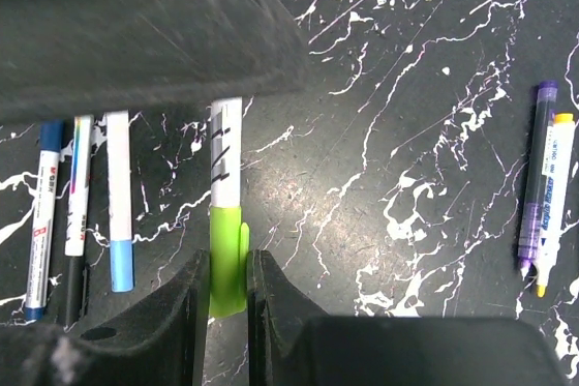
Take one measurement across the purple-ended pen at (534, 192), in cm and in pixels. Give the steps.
Physical size ≈ 12.0 cm
Endpoints: (524, 276), (548, 80)
Size in pixels = √((548 - 524)² + (276 - 80)²) = 197 px
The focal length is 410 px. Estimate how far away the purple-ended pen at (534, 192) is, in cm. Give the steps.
Distance from the camera = focal length × physical size / size in pixels = 410 × 12.0 / 197 = 25.0 cm
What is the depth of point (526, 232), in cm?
24.5
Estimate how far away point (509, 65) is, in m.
0.253
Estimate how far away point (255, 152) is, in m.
0.249
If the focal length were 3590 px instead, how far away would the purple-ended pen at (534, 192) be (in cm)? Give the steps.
Distance from the camera = focal length × physical size / size in pixels = 3590 × 12.0 / 197 = 218.7 cm
